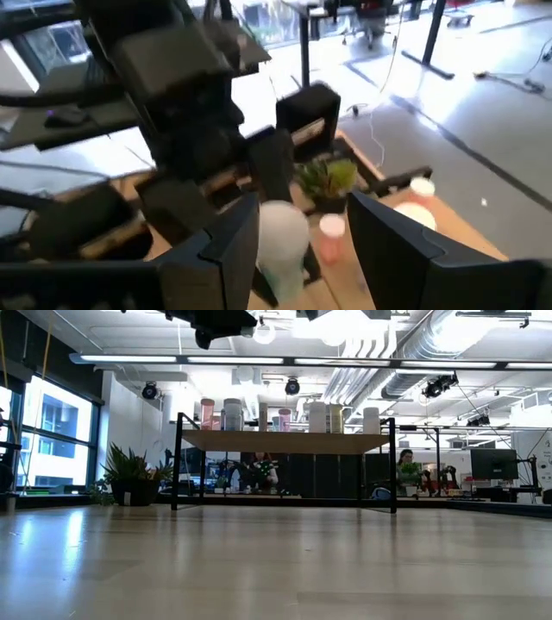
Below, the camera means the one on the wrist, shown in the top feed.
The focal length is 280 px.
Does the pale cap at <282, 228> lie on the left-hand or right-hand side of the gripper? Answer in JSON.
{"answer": "left"}
